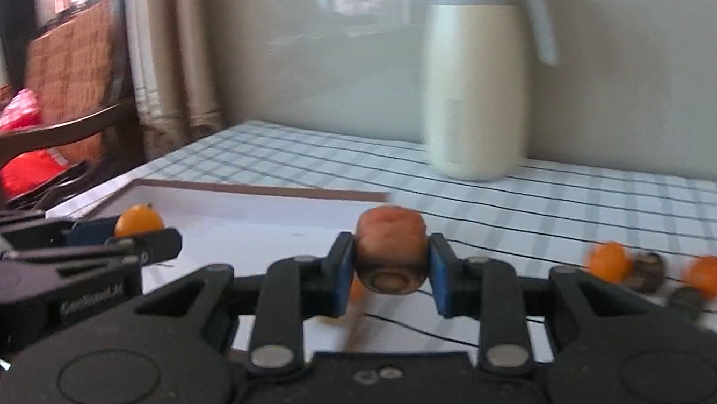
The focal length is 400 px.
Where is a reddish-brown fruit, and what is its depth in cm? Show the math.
Location: (390, 252)
Edge pixels: (391, 205), (391, 294)
Apparent span = 294 - 205 = 89 px
Actual span ≈ 3.1 cm
Distance from the camera = focal length · actual span / apparent span = 400 · 3.1 / 89 = 13.9 cm
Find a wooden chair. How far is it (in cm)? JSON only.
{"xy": [68, 104], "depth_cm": 101.5}
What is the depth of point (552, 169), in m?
0.514
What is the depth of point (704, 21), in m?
0.383
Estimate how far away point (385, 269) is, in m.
0.128
